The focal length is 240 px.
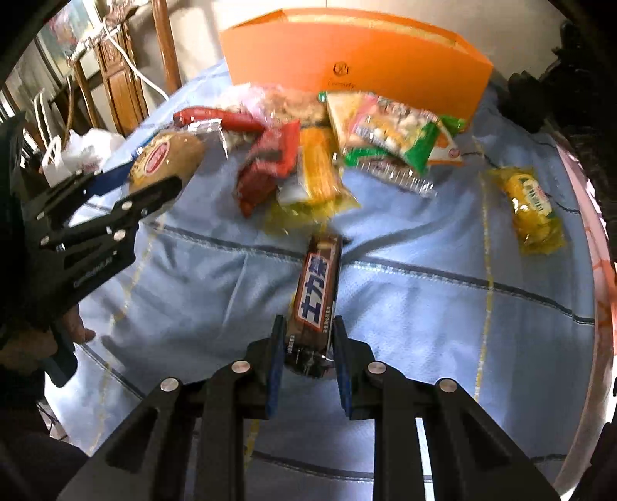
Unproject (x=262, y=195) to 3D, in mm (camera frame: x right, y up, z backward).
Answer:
(-42, 58, -199)

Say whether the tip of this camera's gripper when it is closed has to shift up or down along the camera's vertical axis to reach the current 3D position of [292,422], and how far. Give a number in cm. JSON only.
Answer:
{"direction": "down", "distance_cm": 8.4}

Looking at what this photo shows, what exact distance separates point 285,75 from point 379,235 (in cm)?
24.9

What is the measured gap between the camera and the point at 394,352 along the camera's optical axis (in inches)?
6.55

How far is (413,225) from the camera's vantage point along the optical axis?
8.11 inches

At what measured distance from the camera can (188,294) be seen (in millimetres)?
195

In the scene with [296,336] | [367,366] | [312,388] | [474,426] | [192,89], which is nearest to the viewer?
[474,426]

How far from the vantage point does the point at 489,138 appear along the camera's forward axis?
0.256 metres

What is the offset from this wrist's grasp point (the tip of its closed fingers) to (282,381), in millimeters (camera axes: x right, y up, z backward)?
(-22, -54, -34)

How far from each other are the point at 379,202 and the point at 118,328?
0.299 meters

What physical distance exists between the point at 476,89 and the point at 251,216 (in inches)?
12.01

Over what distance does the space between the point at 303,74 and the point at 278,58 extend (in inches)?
1.61

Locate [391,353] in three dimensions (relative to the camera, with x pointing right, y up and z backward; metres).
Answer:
(0.063, -0.070, -0.166)

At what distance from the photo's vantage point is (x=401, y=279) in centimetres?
18.8

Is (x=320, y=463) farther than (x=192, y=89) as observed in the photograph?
No

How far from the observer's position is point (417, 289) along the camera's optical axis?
0.602ft

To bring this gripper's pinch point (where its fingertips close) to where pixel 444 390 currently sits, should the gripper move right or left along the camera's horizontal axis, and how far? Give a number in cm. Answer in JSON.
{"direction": "right", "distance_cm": 4.2}

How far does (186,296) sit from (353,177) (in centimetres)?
19.9

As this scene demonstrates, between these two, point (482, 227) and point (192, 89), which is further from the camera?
point (192, 89)

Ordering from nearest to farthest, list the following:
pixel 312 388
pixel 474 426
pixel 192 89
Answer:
pixel 474 426, pixel 312 388, pixel 192 89

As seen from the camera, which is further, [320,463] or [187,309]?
[187,309]

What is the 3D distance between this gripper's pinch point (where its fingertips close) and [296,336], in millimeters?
10

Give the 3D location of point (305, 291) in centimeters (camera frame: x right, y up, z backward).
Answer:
(-0.3, -1.7, -14.2)

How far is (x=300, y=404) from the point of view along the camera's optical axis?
15.6 centimetres

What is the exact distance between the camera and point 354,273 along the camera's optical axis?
0.633 feet

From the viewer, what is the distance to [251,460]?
0.452 ft

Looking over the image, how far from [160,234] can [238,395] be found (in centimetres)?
22.2
